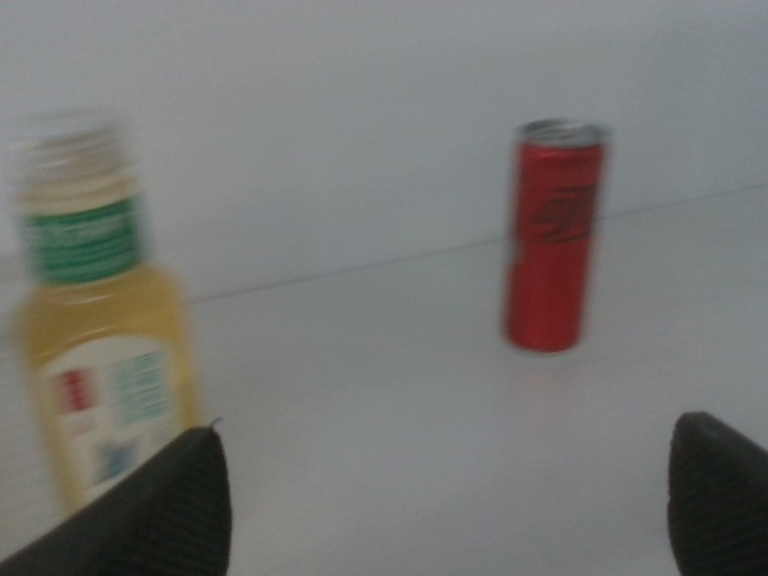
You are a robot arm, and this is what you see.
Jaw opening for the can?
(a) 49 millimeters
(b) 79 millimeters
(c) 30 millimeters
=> a
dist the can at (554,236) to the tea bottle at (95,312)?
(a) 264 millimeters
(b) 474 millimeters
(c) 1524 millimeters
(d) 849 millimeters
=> a
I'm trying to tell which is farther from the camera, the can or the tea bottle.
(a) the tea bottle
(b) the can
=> b
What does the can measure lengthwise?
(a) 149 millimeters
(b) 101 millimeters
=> a
